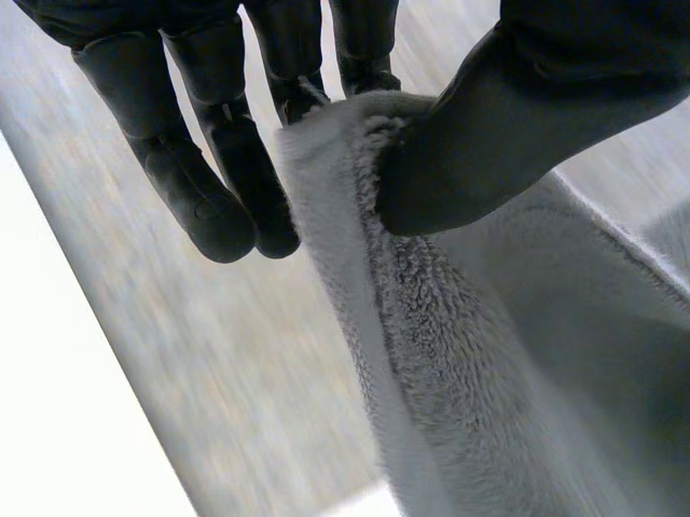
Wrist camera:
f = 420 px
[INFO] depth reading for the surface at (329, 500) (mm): 572
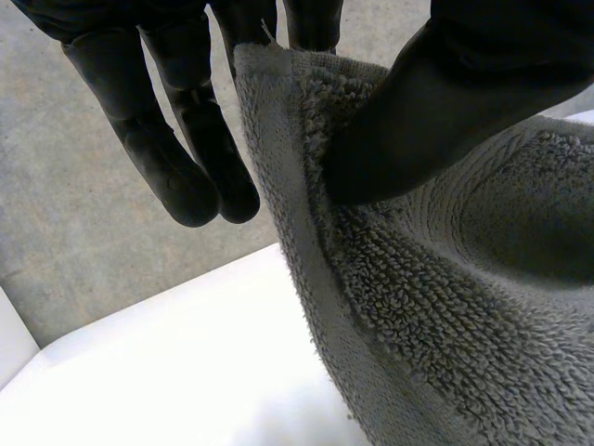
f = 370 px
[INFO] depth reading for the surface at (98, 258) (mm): 651
